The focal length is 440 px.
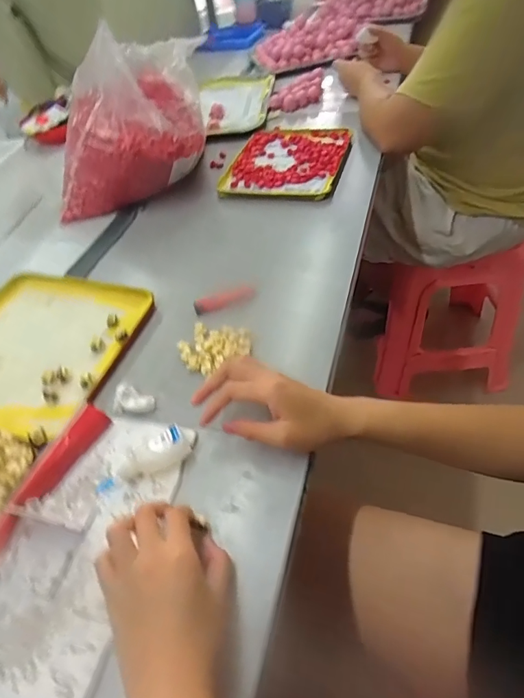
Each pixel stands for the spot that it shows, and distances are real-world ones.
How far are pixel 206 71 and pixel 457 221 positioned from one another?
89.3 cm

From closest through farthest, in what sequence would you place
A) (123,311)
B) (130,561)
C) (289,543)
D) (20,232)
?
(130,561) → (289,543) → (123,311) → (20,232)

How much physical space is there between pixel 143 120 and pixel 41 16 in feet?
1.802

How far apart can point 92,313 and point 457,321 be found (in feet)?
4.008

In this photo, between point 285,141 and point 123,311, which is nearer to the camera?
point 123,311

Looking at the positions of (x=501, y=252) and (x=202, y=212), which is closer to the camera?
(x=202, y=212)

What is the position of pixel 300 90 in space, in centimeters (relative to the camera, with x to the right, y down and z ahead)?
(8.3, -55.7, 95.6)

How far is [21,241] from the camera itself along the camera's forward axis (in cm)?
75.4

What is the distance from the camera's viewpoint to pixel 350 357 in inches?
48.81

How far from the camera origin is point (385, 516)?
1.649 feet

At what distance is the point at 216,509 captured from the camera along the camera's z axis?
0.396 m

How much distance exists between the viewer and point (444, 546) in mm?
486

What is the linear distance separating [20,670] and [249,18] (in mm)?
1826

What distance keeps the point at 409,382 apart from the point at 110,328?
926 mm

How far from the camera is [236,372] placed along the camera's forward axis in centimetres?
41.4

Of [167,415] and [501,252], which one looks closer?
[167,415]

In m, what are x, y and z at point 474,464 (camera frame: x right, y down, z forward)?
(0.194, 0.105, 0.405)

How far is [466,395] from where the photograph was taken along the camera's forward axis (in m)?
1.257

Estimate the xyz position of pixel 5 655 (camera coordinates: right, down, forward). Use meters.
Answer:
(-0.192, 0.229, 0.332)

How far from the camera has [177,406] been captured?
497 millimetres

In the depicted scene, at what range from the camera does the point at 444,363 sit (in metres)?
1.207

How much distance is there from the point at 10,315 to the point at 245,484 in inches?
15.74

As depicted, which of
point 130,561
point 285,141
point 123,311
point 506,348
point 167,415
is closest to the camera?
point 130,561
